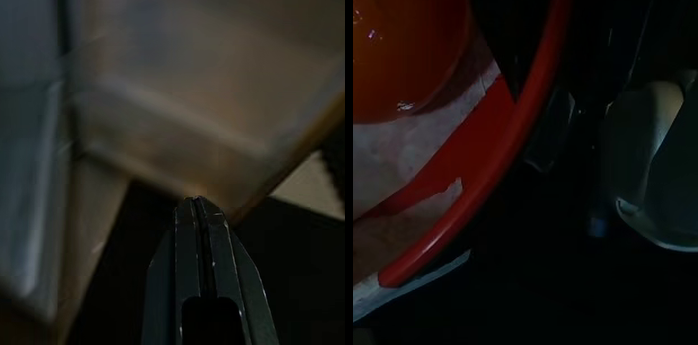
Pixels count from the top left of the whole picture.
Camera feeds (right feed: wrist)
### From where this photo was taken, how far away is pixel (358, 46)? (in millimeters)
approx. 97 mm

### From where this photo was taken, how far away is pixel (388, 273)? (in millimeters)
approx. 71 mm

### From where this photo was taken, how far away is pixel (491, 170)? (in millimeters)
approx. 63 mm

